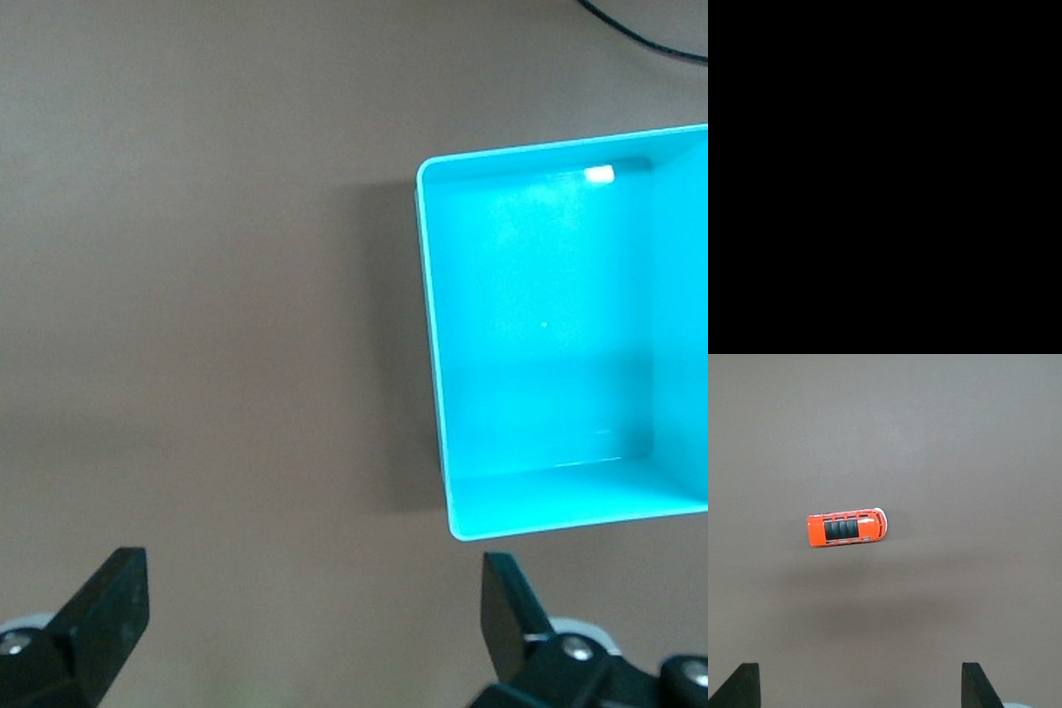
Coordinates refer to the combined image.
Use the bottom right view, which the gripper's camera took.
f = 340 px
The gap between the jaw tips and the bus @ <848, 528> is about 35.9cm.
